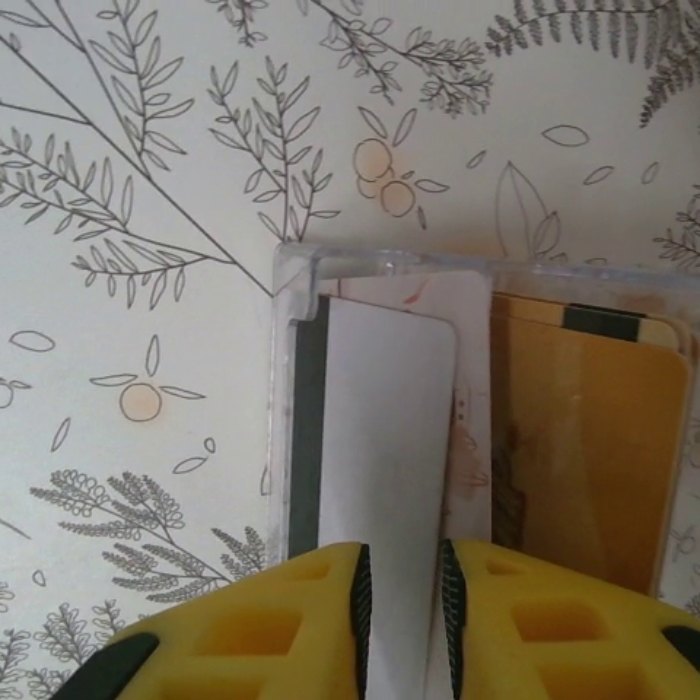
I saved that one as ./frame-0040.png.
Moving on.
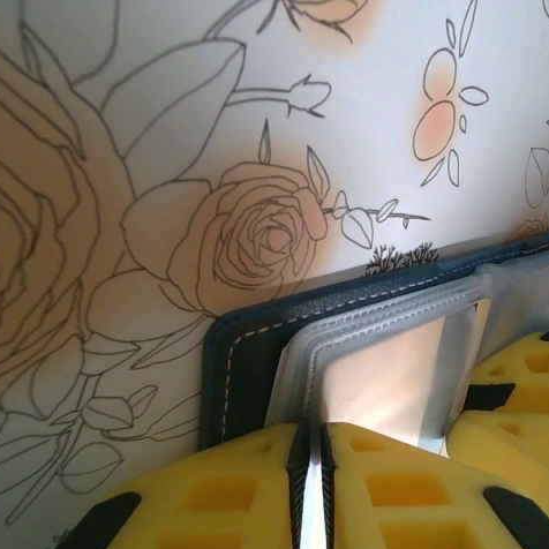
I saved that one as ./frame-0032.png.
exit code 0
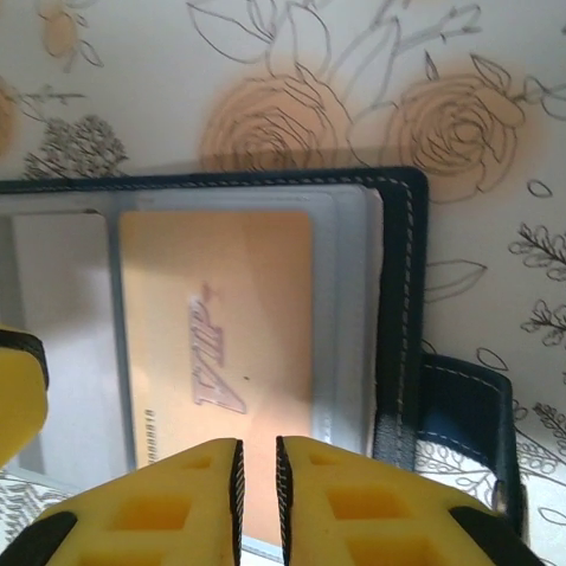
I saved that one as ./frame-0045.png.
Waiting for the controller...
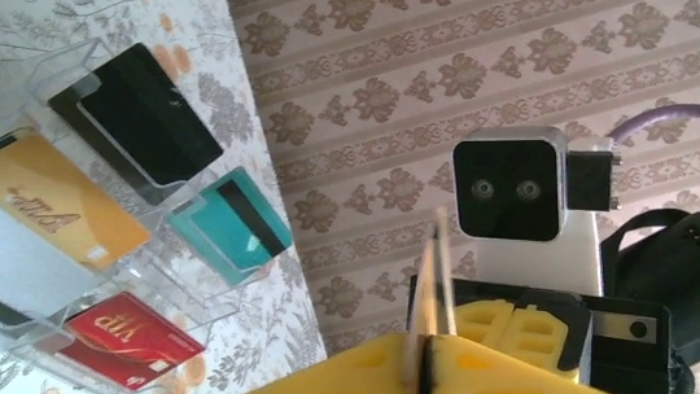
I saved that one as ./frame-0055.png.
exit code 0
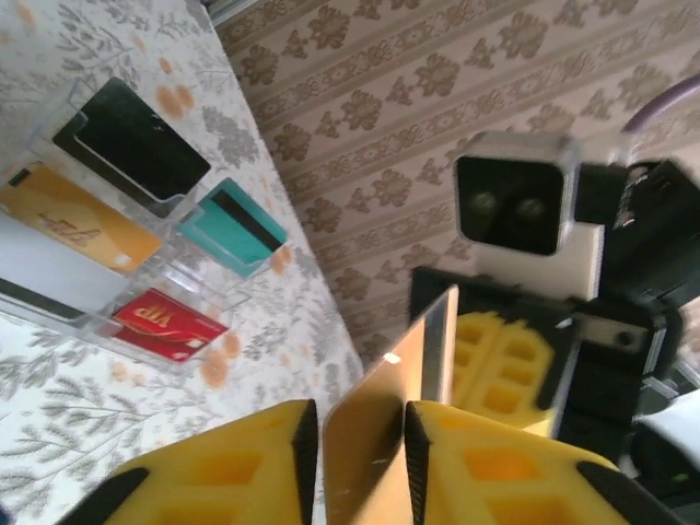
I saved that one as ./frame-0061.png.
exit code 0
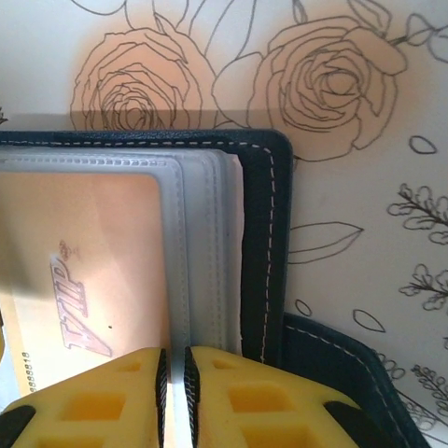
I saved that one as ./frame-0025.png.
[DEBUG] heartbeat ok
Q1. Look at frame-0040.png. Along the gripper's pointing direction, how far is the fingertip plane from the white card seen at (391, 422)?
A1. Approx. 1.5 cm.

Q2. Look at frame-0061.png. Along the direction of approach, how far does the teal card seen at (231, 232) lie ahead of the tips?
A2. Approx. 25.6 cm.

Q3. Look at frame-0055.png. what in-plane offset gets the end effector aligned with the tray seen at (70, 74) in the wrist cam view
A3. Left by 16.3 cm; up by 1.1 cm.

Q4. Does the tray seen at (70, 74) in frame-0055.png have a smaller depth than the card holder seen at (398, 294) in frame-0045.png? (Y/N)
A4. N.

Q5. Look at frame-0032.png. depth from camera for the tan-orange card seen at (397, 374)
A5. Approx. 9.9 cm.

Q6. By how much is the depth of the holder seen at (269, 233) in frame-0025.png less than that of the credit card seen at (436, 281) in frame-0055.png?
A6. 2.9 cm.

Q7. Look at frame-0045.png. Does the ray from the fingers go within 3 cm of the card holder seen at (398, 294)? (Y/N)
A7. N.

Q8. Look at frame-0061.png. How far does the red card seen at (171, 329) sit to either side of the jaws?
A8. Left by 14.8 cm.

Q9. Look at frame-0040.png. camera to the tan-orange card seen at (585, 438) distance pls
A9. Approx. 8.5 cm.

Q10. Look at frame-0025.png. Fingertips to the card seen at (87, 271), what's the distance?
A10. Approx. 3.3 cm.

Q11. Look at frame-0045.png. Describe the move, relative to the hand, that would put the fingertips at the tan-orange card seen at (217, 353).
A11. Left by 1.0 cm; up by 0.6 cm; forward by 2.9 cm.

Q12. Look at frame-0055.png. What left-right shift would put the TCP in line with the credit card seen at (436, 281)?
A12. Right by 0.4 cm.

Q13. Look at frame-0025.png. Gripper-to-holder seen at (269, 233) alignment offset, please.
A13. Right by 1.9 cm; up by 3.7 cm.

